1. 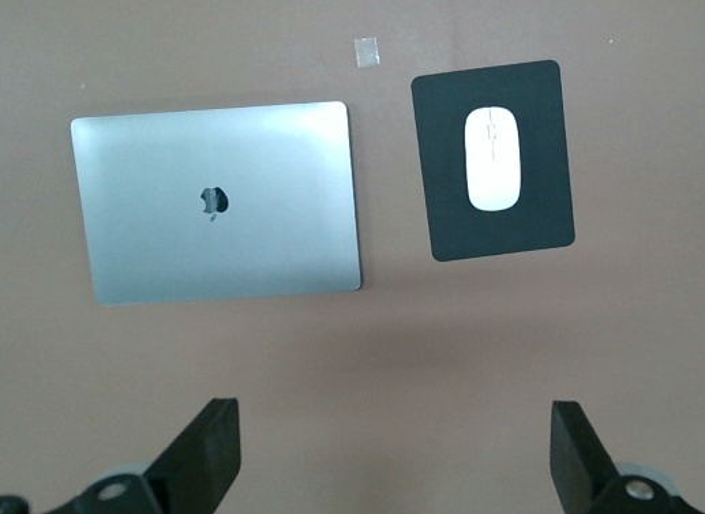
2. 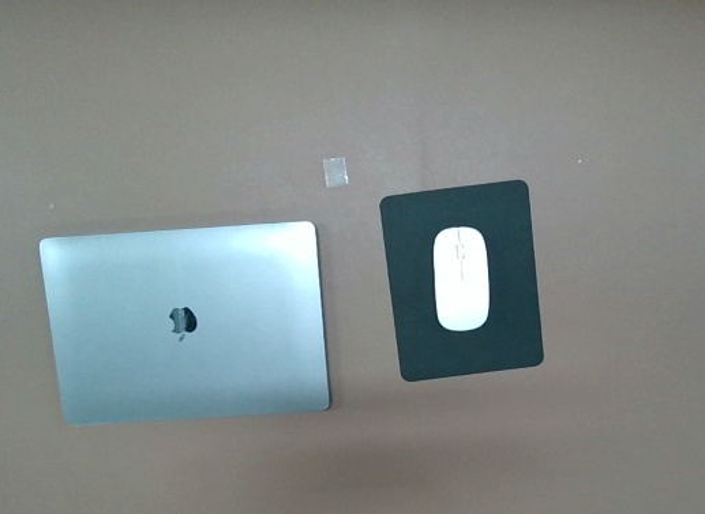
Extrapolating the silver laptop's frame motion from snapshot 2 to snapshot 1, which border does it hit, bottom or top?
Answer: top
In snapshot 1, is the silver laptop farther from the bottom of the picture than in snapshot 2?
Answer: yes
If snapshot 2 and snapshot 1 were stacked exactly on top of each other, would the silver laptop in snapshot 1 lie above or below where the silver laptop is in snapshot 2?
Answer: above
